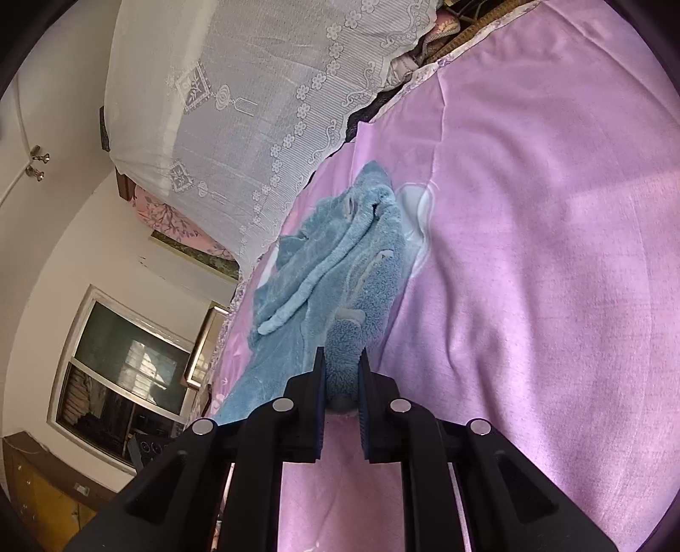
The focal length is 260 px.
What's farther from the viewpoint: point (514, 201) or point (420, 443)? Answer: point (514, 201)
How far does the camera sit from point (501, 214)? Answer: 5.4 inches
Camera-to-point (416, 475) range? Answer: 2.0 inches
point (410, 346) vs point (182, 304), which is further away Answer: point (182, 304)
